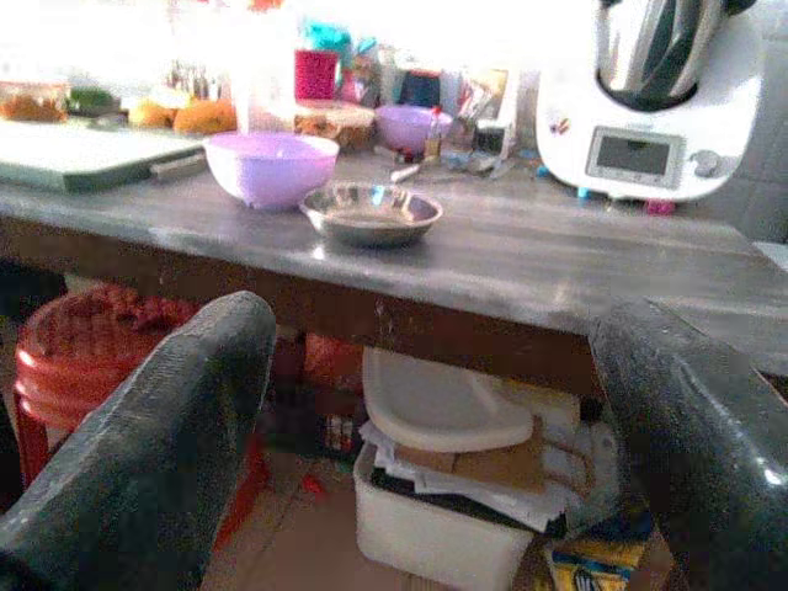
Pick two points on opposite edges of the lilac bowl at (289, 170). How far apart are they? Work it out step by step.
True size ≈ 12.7 cm
Edge pixels: (209, 170), (334, 170)
Apparent size = 334 − 209 = 125 px
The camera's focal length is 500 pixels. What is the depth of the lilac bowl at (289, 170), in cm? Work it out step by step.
Depth = focal length × true size / apparent size = 500 × 12.7 / 125 = 50.8 cm
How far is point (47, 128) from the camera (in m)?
0.729
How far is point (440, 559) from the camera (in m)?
0.887
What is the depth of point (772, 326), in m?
0.384
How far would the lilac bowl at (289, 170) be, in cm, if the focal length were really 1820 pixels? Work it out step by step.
Depth = focal length × true size / apparent size = 1820 × 12.7 / 125 = 184.9 cm
